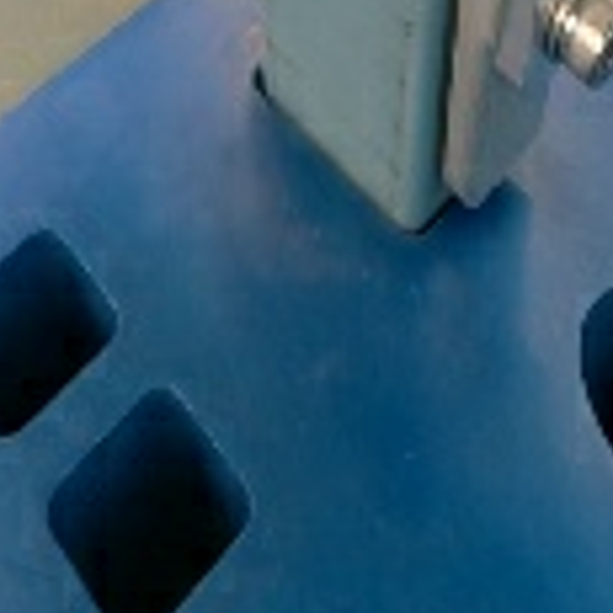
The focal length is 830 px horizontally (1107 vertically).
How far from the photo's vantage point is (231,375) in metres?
0.131

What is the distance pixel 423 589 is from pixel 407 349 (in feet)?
0.095

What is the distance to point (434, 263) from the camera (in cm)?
13.9

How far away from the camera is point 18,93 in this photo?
228 mm

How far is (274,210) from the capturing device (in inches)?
5.70

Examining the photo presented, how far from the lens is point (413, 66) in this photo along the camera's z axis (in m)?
0.114

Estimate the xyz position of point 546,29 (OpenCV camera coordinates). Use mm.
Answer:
(31, -27, 104)

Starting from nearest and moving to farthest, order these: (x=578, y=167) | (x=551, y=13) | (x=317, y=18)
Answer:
(x=551, y=13), (x=317, y=18), (x=578, y=167)

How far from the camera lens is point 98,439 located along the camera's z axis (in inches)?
5.02

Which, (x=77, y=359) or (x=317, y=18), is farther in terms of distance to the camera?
(x=77, y=359)

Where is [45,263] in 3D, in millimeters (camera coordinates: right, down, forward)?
(-45, -6, 147)

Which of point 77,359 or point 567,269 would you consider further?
point 77,359

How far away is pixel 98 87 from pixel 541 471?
0.096m

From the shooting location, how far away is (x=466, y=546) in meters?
0.119

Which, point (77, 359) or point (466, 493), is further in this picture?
point (77, 359)

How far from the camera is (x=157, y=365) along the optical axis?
5.21 inches

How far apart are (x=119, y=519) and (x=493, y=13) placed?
3.38 inches

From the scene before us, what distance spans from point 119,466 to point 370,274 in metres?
0.046

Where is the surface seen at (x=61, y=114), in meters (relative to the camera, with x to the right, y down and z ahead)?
(-0.046, -0.027, 0.155)

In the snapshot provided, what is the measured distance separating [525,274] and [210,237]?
0.053 m

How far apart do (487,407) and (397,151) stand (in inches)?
1.28

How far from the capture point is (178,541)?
0.158 metres

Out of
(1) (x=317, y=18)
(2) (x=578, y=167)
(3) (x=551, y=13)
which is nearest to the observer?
(3) (x=551, y=13)
